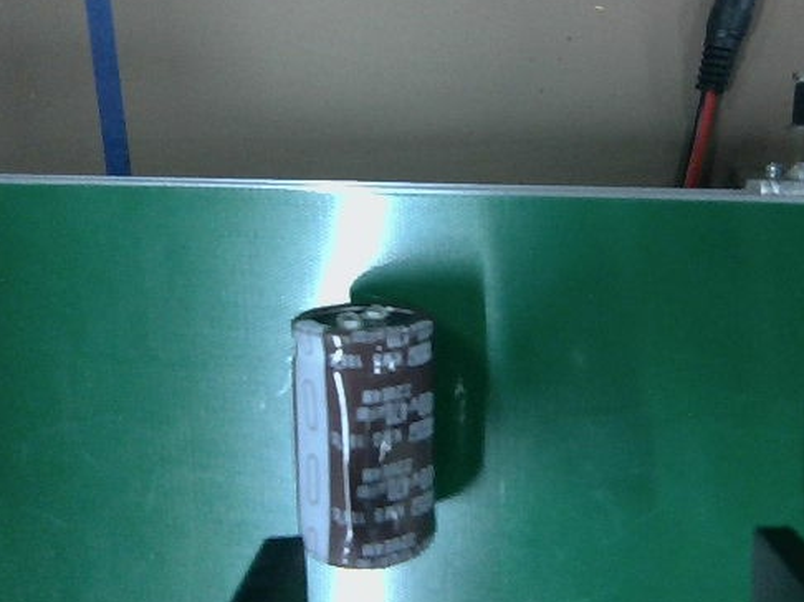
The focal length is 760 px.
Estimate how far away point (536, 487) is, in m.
0.175
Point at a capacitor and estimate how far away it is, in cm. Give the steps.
Pixel: (361, 358)
Opposite edges: (296, 437), (431, 435)
Apparent size = √((431 - 296)² + (437 - 435)²) = 135 px
Actual size ≈ 2.9 cm
Distance = focal length × actual size / apparent size = 760 × 2.9 / 135 = 16.3 cm
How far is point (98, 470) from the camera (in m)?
0.206
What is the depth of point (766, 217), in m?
0.155
